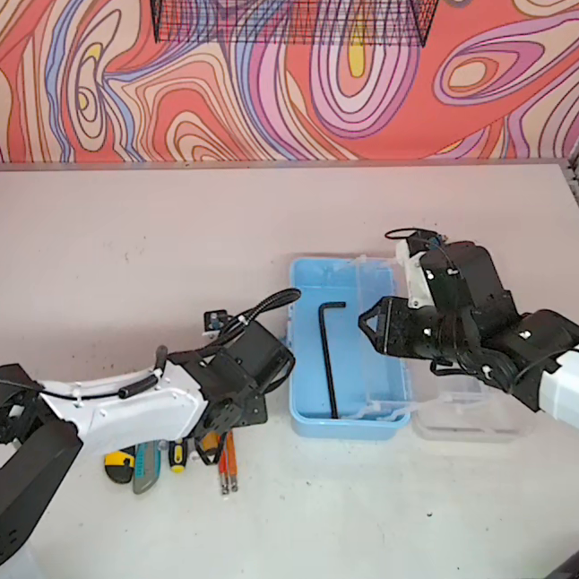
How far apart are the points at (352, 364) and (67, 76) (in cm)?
67.6
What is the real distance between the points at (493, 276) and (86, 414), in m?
0.396
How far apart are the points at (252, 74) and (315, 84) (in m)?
0.114
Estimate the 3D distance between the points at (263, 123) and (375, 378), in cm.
51.3
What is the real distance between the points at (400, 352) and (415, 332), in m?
0.032
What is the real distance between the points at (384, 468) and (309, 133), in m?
0.622
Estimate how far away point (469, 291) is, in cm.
62.4
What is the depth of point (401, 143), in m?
1.257
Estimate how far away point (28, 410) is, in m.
0.506
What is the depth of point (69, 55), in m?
1.102
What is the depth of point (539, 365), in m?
0.559
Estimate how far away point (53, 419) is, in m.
0.474
